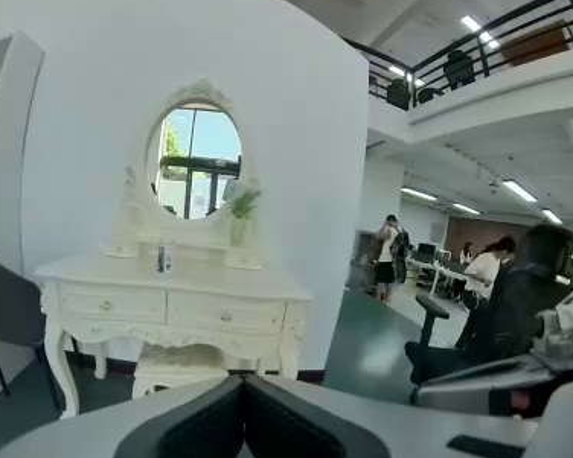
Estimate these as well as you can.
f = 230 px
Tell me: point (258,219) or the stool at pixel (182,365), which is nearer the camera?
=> The stool at pixel (182,365)
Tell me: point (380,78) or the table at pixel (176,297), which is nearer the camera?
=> The table at pixel (176,297)
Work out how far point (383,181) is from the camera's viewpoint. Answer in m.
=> Roughly 4.913 metres
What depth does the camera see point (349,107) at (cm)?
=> Roughly 129.2 centimetres
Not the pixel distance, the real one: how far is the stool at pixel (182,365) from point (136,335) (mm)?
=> Roughly 217 millimetres
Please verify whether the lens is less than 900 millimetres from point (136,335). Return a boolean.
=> True
